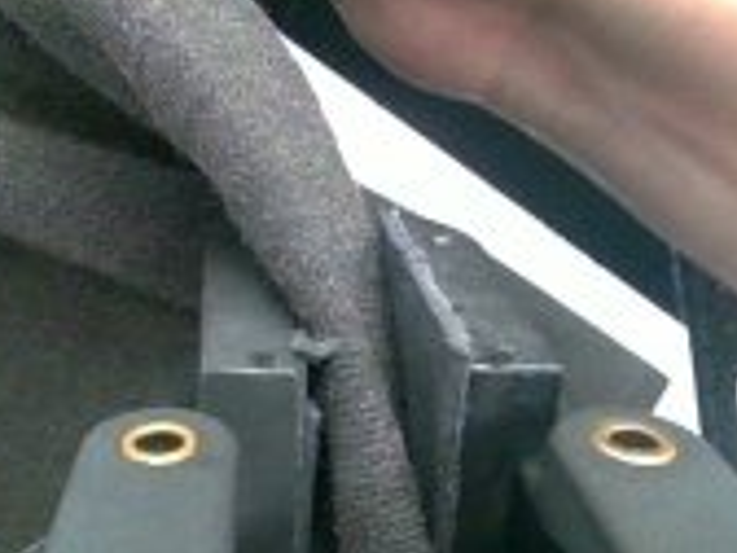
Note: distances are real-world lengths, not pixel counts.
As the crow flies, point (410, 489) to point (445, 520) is 0.6 cm.
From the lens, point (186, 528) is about 6.2 cm away.
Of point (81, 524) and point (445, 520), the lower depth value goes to point (81, 524).
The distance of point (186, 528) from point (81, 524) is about 0.7 cm.
